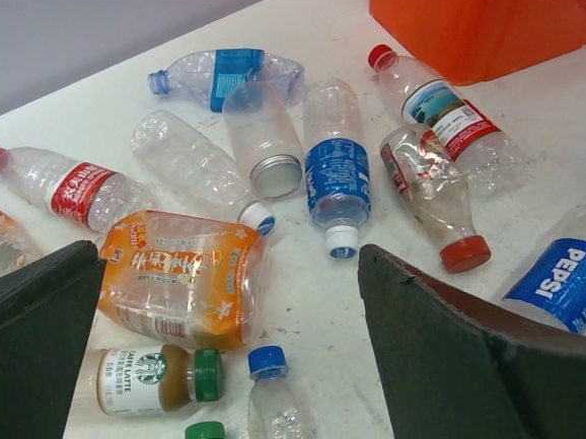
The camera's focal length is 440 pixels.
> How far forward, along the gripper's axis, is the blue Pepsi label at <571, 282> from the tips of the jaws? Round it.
8 centimeters
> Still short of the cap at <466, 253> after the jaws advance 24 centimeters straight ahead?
No
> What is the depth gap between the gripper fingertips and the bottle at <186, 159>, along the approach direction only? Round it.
25 centimeters
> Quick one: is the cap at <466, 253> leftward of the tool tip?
No
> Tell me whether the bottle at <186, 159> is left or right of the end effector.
Left
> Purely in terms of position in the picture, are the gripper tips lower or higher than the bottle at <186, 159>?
Lower
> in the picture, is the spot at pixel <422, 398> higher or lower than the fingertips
Lower
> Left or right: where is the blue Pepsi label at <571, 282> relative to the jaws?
Right
